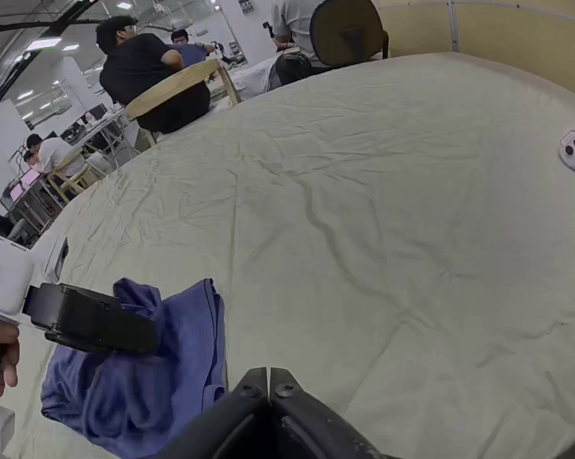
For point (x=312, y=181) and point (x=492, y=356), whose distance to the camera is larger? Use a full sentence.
Between point (x=312, y=181) and point (x=492, y=356), the object deeper in the scene is point (x=312, y=181).
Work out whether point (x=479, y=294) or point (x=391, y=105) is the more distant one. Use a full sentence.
Depth comparison of point (x=479, y=294) and point (x=391, y=105): the farther is point (x=391, y=105).
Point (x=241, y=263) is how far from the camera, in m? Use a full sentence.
The distance from the camera to point (x=241, y=263) is 0.308 m.
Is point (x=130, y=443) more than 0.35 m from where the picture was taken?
no
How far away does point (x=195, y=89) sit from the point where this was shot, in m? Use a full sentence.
The camera is separated from point (x=195, y=89) by 1.154 m.
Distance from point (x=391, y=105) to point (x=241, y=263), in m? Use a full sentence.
Measured in 3D, the distance from point (x=241, y=263) to point (x=391, y=105) is 0.464 m.
